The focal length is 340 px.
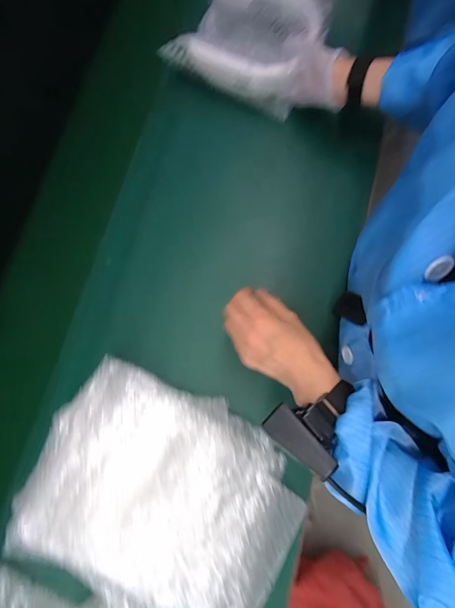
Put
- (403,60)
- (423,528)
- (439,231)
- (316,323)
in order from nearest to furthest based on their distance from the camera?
(439,231), (423,528), (403,60), (316,323)

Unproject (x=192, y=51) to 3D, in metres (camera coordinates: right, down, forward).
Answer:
(-0.054, -0.389, 0.498)

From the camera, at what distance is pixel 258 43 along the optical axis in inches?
19.72

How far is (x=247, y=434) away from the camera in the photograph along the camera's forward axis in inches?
18.04

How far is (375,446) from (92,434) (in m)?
0.322

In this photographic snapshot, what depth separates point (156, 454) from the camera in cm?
43.9

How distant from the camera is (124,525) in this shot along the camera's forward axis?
0.434 metres

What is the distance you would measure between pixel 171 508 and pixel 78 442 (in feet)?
0.462

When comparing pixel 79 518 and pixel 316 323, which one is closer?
pixel 79 518

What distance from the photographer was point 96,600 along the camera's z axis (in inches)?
17.58

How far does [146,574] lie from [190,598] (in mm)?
59

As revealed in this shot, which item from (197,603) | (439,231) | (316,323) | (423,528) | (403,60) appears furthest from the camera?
(316,323)

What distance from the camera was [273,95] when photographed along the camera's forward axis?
0.511 metres

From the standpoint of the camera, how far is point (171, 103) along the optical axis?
1.920 feet

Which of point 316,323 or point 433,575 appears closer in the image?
point 433,575

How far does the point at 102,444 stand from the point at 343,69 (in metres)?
0.580

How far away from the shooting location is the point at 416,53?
1.244 feet

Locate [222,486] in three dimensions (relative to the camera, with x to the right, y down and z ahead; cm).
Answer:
(-0.5, 22.6, 44.1)

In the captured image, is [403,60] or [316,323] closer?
[403,60]

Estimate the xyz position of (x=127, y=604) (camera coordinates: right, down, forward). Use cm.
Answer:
(-11.8, 35.6, 43.4)

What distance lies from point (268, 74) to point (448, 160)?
36.8 centimetres

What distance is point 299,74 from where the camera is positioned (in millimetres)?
480

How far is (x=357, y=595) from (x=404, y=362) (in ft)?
3.378
